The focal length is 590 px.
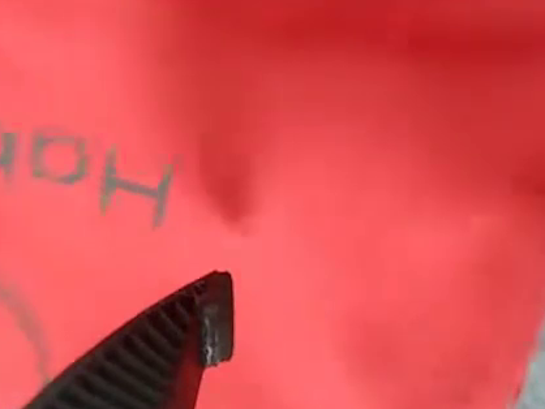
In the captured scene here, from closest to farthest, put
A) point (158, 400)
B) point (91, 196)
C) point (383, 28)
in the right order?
1. point (158, 400)
2. point (383, 28)
3. point (91, 196)

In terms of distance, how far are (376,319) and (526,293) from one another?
38 mm

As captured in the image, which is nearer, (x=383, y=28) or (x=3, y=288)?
(x=383, y=28)

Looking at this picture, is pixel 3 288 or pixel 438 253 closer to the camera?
pixel 438 253

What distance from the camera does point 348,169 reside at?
0.473ft

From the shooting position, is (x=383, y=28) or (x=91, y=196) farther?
(x=91, y=196)

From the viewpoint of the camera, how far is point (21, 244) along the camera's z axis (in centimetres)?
16.2

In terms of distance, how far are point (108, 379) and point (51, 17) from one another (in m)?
0.090

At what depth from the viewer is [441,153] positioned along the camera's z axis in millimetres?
139

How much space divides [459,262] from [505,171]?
0.025m

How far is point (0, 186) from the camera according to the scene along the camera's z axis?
15.7 centimetres

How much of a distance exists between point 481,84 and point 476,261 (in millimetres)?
44

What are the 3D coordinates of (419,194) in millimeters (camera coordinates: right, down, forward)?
(36, -2, 143)

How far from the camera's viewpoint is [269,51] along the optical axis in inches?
5.41

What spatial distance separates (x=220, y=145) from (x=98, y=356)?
63mm

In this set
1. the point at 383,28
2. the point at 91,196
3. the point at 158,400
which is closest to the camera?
the point at 158,400

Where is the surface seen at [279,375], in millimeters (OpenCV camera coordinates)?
(2, 48, 167)

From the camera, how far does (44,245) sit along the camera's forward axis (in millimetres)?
162

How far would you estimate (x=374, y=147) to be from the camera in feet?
0.464

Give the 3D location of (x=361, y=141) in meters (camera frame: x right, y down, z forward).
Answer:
(0.022, -0.015, 0.141)

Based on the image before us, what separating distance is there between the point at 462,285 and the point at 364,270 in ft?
0.081

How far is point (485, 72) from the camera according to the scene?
0.133 metres

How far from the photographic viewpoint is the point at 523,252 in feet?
0.476
